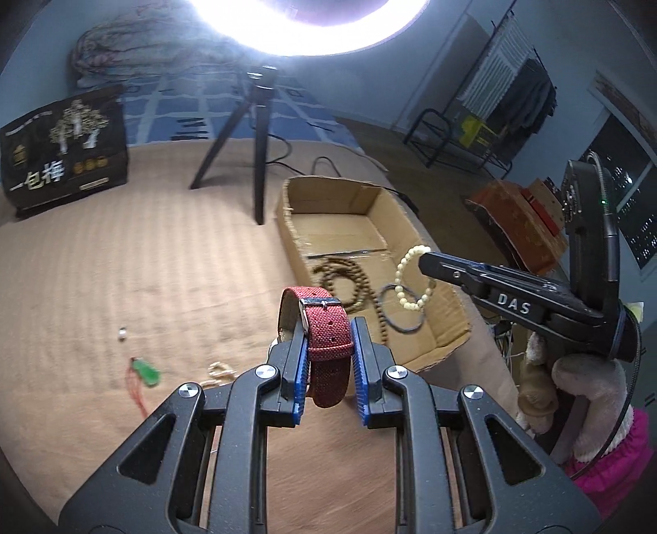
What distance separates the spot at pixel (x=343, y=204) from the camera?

38.1 centimeters

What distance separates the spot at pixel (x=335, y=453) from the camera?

18.8 centimeters

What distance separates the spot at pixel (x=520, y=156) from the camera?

206.9 centimeters

